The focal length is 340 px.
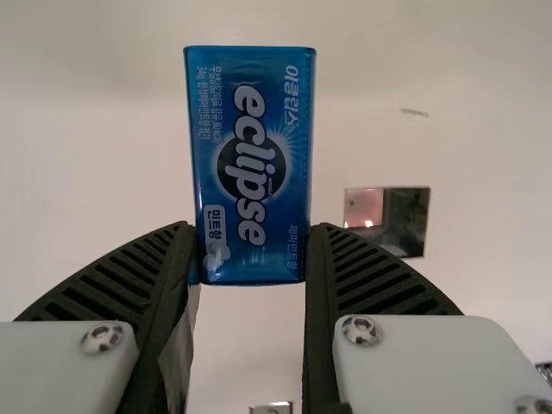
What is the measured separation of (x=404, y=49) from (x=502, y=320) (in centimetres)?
25.3

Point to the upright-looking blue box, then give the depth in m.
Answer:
(260, 165), 0.108 m

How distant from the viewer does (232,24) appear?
209 mm

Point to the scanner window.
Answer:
[387,221]

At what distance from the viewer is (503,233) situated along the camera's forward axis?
0.278 meters

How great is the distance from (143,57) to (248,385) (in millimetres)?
255

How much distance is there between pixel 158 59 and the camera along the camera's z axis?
0.680ft

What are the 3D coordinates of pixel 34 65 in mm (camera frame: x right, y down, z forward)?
(-144, -81, 198)

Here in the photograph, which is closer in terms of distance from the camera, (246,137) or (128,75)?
(246,137)

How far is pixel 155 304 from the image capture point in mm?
81

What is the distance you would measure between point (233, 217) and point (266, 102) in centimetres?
3.9

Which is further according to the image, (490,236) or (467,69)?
(490,236)

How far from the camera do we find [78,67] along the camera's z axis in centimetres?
20.2

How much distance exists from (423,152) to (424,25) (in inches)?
3.41

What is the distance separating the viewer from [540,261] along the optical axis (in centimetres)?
29.1

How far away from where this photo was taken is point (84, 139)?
21.1 centimetres

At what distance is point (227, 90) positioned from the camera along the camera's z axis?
0.101 m

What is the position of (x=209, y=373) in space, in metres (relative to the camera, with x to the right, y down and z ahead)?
(-0.053, 0.136, 0.264)
